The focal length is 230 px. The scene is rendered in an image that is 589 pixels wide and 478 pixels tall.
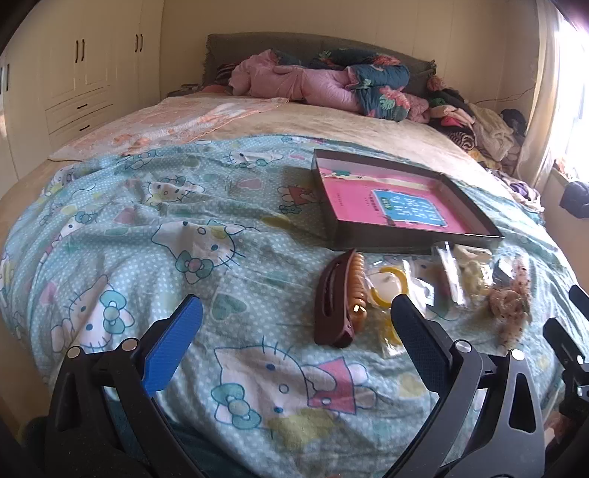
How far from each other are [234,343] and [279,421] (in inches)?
2.76

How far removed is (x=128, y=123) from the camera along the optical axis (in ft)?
2.367

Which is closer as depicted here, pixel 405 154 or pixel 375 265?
pixel 375 265

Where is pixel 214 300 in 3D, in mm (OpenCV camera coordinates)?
(-69, 53, 185)

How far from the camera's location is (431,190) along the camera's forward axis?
42.5 centimetres

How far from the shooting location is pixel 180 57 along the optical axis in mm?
1719

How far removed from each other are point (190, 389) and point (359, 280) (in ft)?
0.553

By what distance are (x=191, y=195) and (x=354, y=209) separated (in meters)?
0.230

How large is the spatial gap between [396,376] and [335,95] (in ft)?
4.241

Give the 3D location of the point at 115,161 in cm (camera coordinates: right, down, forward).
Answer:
(-37.4, -16.1, 35.3)

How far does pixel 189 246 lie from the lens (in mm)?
219

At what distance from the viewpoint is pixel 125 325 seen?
0.499 feet

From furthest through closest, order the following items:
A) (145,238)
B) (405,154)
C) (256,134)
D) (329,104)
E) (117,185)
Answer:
(329,104), (405,154), (256,134), (117,185), (145,238)

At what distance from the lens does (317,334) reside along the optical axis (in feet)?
0.561

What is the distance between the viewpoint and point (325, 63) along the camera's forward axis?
4.318ft

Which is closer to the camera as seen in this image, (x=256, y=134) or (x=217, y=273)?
(x=217, y=273)

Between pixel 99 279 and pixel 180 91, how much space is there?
8.137 ft

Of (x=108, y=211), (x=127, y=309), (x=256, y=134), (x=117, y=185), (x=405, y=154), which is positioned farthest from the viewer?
(x=405, y=154)

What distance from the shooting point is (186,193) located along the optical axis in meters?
0.299

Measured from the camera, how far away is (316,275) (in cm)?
21.5

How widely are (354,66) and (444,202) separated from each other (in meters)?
1.128

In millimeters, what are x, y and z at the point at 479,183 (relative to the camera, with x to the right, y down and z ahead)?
(619, -182, 570)

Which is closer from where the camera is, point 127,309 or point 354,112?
point 127,309
